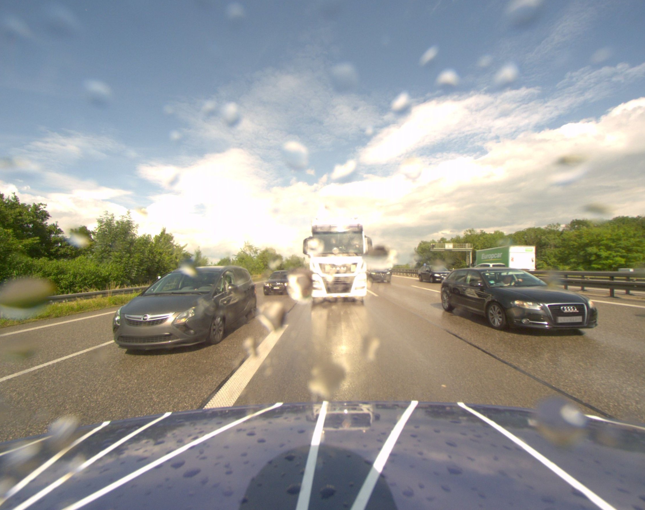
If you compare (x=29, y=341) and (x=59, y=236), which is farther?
(x=59, y=236)

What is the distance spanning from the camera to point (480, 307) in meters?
6.33

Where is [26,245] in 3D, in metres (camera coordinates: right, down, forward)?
(-17.52, -0.53, 15.96)

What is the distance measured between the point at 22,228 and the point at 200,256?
50.2ft

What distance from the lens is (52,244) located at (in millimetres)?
20430

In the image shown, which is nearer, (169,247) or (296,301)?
(296,301)

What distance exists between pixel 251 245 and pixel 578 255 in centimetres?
6444

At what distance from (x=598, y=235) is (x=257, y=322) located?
56125 millimetres

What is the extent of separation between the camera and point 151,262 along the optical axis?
778 inches

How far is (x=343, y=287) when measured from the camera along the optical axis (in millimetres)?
11130

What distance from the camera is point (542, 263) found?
24.2 metres

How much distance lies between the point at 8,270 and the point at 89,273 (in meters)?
3.16

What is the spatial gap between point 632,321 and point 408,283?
50.5 feet

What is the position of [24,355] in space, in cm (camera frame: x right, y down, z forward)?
(-636, 215, 559)

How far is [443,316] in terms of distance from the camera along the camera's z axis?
26.4 feet

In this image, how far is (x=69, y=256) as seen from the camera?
21648 millimetres

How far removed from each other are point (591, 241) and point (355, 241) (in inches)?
1990

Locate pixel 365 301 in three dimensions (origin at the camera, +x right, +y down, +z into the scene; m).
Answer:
(2.00, 2.16, 12.03)

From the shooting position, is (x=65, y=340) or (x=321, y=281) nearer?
(x=65, y=340)

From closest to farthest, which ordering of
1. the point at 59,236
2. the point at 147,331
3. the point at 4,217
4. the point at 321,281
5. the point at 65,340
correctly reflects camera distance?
the point at 147,331, the point at 65,340, the point at 321,281, the point at 4,217, the point at 59,236

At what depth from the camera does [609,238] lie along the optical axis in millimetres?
40160

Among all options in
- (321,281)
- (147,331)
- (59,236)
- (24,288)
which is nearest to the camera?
(147,331)

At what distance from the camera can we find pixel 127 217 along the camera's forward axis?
19859 mm
